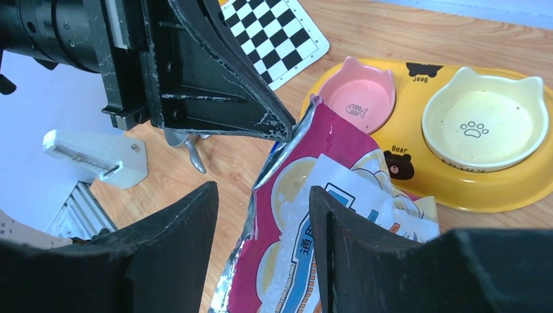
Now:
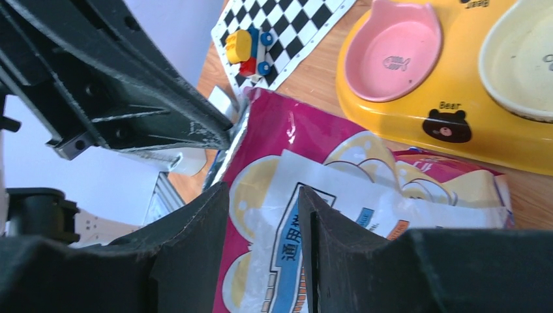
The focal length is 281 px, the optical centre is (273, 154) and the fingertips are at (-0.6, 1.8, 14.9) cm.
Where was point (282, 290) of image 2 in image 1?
[298, 281]
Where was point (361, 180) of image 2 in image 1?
[374, 187]
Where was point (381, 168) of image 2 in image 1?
[386, 179]
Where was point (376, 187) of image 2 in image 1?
[383, 193]
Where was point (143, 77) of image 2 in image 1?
[237, 66]
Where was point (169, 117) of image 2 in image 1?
[243, 105]
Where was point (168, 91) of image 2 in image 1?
[254, 83]
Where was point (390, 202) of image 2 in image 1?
[390, 207]
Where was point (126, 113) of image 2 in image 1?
[200, 94]
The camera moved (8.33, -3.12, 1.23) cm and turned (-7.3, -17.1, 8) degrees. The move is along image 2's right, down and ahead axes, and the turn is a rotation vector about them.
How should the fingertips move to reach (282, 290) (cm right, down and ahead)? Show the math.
Match in image 1: (298, 281)
Lens distortion: small
Corrected for the turn = (298, 281) rotated by (7.3, 17.1, -8) degrees = (400, 238)
Shift in x = 400 - 282 = 118 px
Pixels from centre = 400 - 273 = 127 px
Depth = (focal length · move right - pixels from centre · move ahead) / shift = (281 · 8.33 - 127 · 1.23) / 118 = (2340.73 - 156.21) / 118 = 2184.52 / 118 = 18.5 cm
Right of the camera = (x - centre x) · depth / focal length = (282 - 273) · 18.5 / 281 = 0.6 cm
Down from the camera = (y - centre y) · depth / focal length = (290 - 154) · 18.5 / 281 = 9.0 cm
Offset = (right, down, depth) - fingertips = (0.6, 9.0, 18.5) - (-0.6, 1.8, 14.9) = (1.2, 7.2, 3.6) cm
Would closing now pinch that exact spot? no
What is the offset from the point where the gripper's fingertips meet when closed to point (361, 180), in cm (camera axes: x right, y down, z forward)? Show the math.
Match in image 1: (374, 187)
Lens distortion: small
Corrected for the turn = (374, 187) rotated by (7.3, 17.1, -8) degrees = (485, 130)
Shift in x = 485 - 361 = 124 px
Pixels from centre = 485 - 273 = 212 px
Depth = (focal length · move right - pixels from centre · move ahead) / shift = (281 · 8.33 - 212 · 1.23) / 124 = (2340.73 - 260.76) / 124 = 2079.97 / 124 = 16.8 cm
Right of the camera = (x - centre x) · depth / focal length = (361 - 273) · 16.8 / 281 = 5.3 cm
Down from the camera = (y - centre y) · depth / focal length = (180 - 154) · 16.8 / 281 = 1.6 cm
Offset = (right, down, depth) - fingertips = (5.3, 1.6, 16.8) - (-0.6, 1.8, 14.9) = (5.9, -0.2, 1.9) cm
Would closing now pinch that exact spot? no
